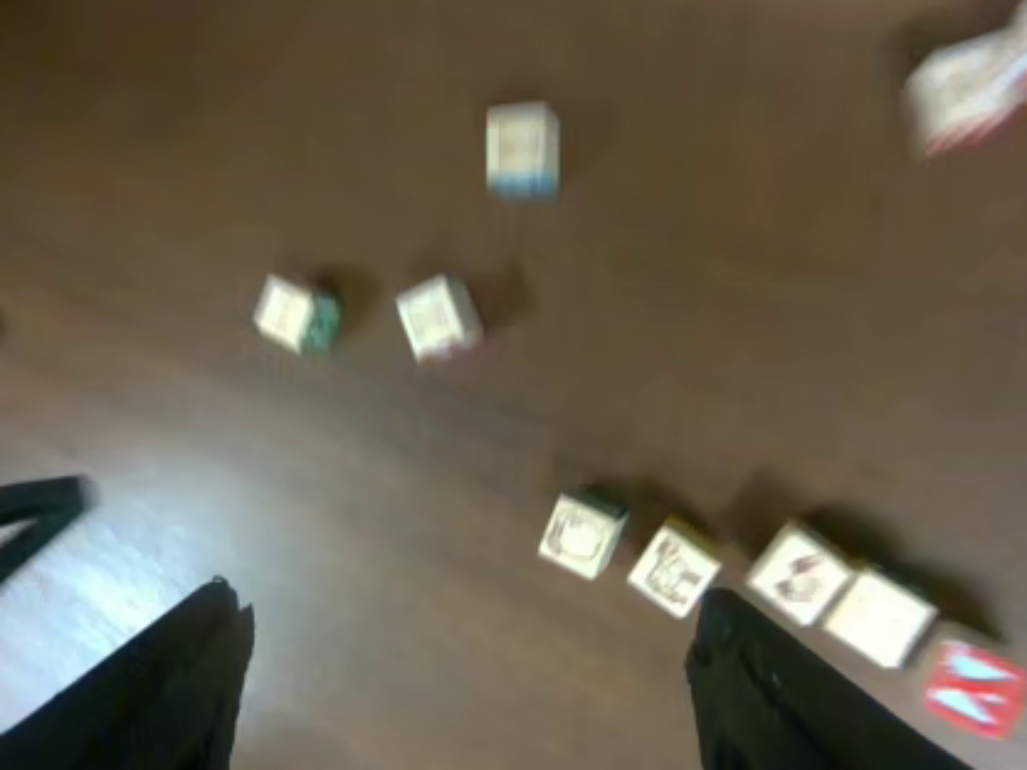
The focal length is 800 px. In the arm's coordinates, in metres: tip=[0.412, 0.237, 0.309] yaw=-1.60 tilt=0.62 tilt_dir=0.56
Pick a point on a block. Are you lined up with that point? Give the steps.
Block: at (524, 124)
Spot straight below the gripper: (705, 452)
Offset right in the image ~ -0.081 m
Offset up in the image ~ 0.161 m
Image right, in the arm's axes = (cos(yaw), sin(yaw)) = (cos(-1.60), sin(-1.60)) = (-0.029, -1.000)
Image up, in the arm's axes = (-sin(yaw), cos(yaw)) = (1.000, -0.029)
Move = offset right * image right + offset up * image up = -0.081 * (-0.029, -1.000) + 0.161 * (1.000, -0.029) = (0.163, 0.076) m
Target = tip + move = (0.412, 0.237) + (0.163, 0.076) = (0.575, 0.313) m
Length of the move = sqrt(0.163**2 + 0.076**2) = 0.180 m
Lined up (within 0.02 m)? 0.180 >= 0.02, so no
